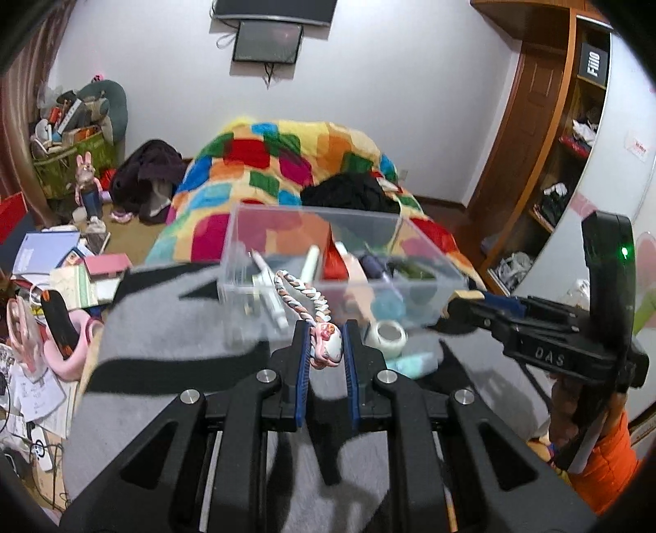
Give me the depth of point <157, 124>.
The camera is 121.4 centimeters from point <157, 124>.
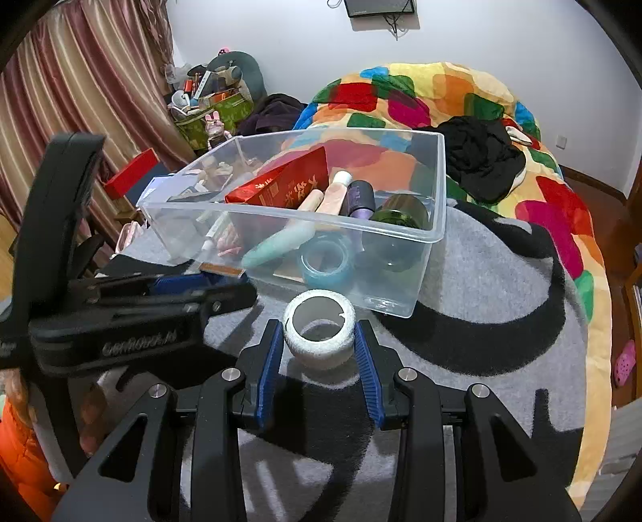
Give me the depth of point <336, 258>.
The camera is 13.5 centimeters from point <336, 258>.
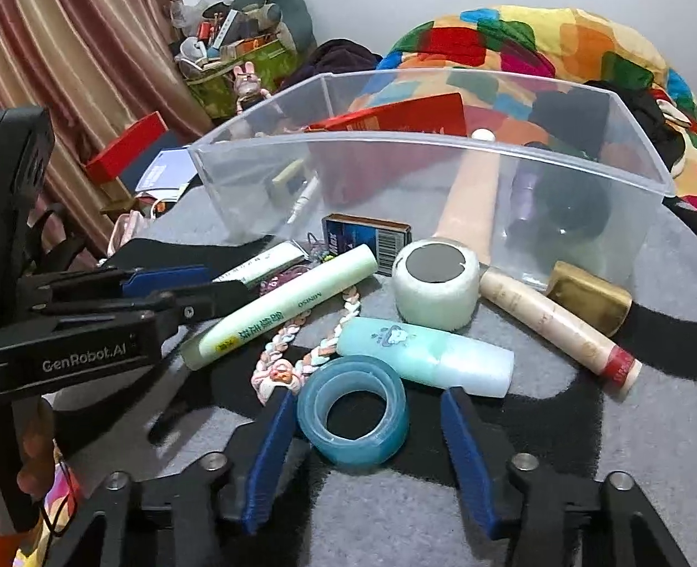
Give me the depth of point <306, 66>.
The camera is 90.5 centimeters from point <306, 66>.
